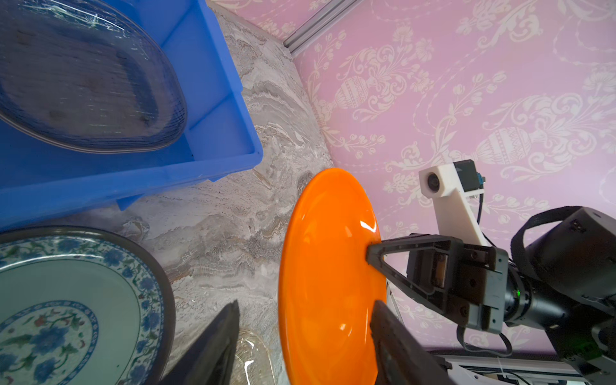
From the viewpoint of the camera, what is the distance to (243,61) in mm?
425

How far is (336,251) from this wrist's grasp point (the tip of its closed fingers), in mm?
88

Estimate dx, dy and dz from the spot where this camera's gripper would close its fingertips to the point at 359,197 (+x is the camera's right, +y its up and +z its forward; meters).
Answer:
(0.050, 0.044, 0.106)

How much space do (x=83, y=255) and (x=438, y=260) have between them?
11.85 inches

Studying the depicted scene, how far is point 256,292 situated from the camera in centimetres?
29.2

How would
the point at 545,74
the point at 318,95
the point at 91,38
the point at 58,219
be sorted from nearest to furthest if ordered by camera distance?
the point at 58,219, the point at 91,38, the point at 545,74, the point at 318,95

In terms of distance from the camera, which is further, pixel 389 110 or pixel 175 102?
pixel 389 110

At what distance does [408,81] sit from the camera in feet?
1.863

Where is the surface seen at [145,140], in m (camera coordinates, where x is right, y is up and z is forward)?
(-0.157, 0.045, 0.212)

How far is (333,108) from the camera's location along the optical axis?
66.9 cm

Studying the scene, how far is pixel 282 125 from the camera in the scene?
1.550 ft

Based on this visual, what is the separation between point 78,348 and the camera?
0.153 meters

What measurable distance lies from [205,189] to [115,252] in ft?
0.371

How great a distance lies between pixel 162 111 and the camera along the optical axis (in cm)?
23.8

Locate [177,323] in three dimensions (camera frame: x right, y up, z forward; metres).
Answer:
(-0.123, -0.121, 0.208)

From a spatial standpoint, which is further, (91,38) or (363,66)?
(363,66)

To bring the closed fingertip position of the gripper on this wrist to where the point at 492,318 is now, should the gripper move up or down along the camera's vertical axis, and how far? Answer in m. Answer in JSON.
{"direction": "down", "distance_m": 0.046}

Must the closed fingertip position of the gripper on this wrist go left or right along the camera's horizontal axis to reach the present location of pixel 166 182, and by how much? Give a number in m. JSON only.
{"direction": "left", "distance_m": 0.092}

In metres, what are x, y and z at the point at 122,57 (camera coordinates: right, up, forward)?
(-0.194, 0.130, 0.228)

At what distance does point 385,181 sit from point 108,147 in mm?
622

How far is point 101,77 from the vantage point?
208 millimetres

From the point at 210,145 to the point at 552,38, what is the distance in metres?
0.688

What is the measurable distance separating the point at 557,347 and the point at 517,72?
51.8cm

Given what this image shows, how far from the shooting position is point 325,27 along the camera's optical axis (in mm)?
618

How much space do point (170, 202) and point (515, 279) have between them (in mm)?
354

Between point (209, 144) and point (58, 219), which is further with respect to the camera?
point (209, 144)

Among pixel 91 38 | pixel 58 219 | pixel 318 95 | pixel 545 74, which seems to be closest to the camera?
pixel 58 219
